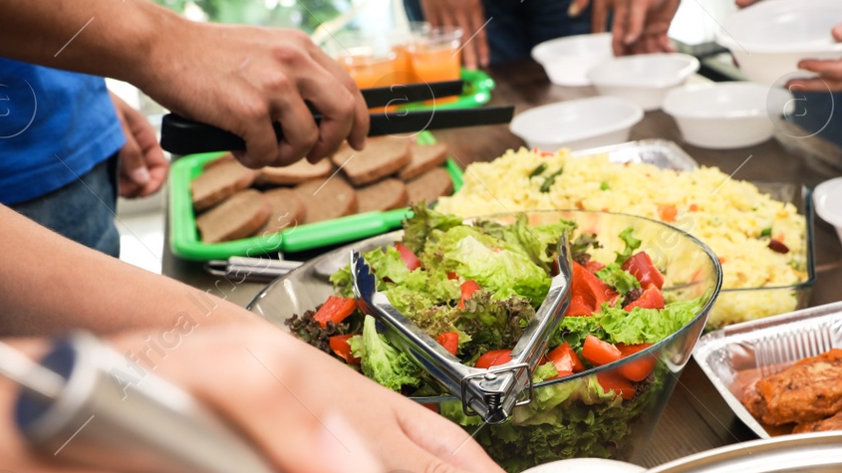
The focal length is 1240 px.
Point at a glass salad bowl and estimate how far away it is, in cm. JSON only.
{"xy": [577, 394], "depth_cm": 65.0}
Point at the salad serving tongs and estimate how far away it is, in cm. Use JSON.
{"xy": [477, 380], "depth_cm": 62.4}
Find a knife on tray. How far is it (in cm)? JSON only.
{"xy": [380, 120], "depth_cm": 92.7}
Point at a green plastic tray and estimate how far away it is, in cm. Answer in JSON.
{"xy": [303, 232], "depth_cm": 106.1}
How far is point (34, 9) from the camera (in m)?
0.739
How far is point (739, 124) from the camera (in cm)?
120.2
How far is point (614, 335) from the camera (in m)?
0.706
